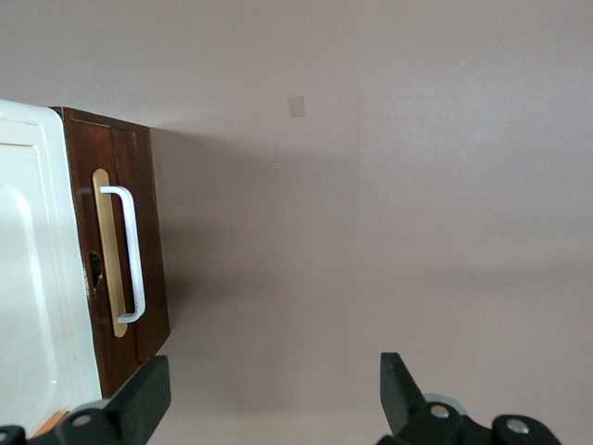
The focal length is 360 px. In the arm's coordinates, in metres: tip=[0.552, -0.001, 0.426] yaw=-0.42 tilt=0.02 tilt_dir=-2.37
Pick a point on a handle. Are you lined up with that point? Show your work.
Handle: at (132, 255)
Spot straight below the gripper: (291, 212)
Gap right in the image ≈ -0.187 m
Gap up in the image ≈ -0.027 m
Image right, in the arm's axes = (cos(yaw), sin(yaw)) = (cos(-0.42), sin(-0.42)) = (0.913, -0.408)
Image up, in the arm's axes = (-sin(yaw), cos(yaw)) = (0.408, 0.913)
Move = gap right * image right + gap up * image up = -0.187 * (0.913, -0.408) + (-0.027) * (0.408, 0.913) = (-0.182, 0.052) m
Target = tip + move = (0.552, -0.001) + (-0.182, 0.052) = (0.370, 0.051) m
Distance to move = sqrt((-0.182)^2 + 0.052^2) = 0.189 m
Lined up (within 0.02 m)? 0.189 >= 0.02, so no
